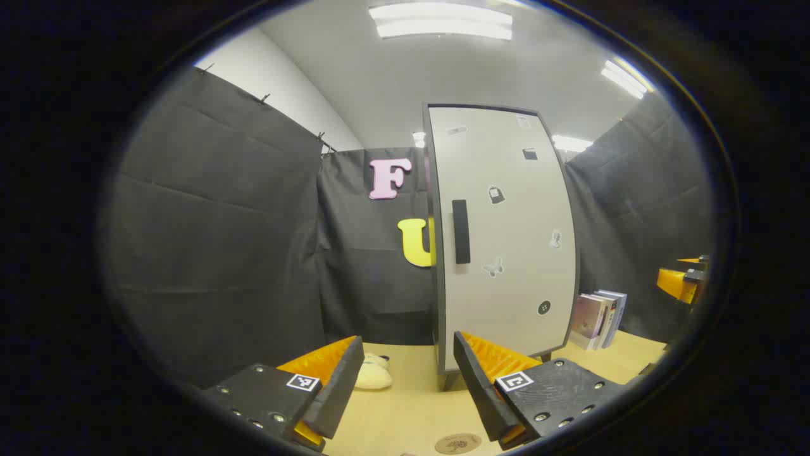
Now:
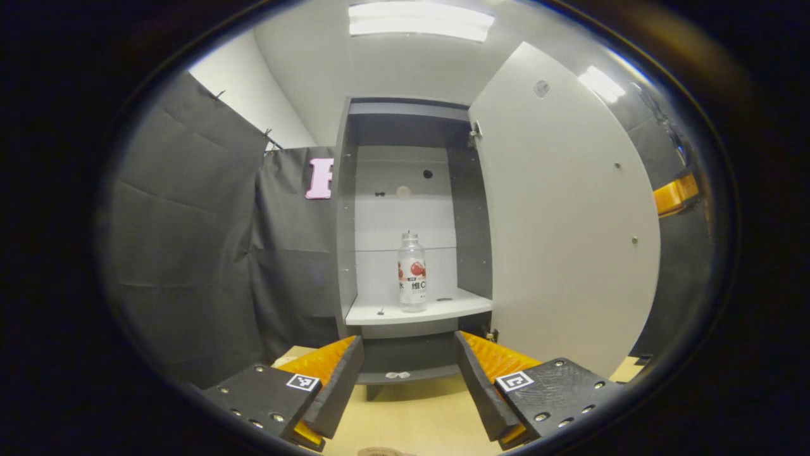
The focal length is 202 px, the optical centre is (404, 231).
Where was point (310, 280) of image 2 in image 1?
[379, 277]
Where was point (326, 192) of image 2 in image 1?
[390, 193]
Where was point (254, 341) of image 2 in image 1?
[319, 339]
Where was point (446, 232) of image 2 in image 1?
hidden
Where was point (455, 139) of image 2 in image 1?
hidden
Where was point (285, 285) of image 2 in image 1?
[353, 283]
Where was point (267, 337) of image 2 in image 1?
[331, 335]
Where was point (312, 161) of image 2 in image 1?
[372, 162]
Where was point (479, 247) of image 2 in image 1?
hidden
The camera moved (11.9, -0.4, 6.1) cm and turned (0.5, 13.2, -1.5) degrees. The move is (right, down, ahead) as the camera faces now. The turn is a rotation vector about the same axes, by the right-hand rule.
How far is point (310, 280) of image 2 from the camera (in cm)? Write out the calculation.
Match in image 1: (379, 277)
Lens distortion: too large to triangulate
Depth by eye ≈ 105.0 cm
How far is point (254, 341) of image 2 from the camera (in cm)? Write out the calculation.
Match in image 1: (319, 339)
Lens distortion: too large to triangulate
Depth by eye ≈ 75.2 cm
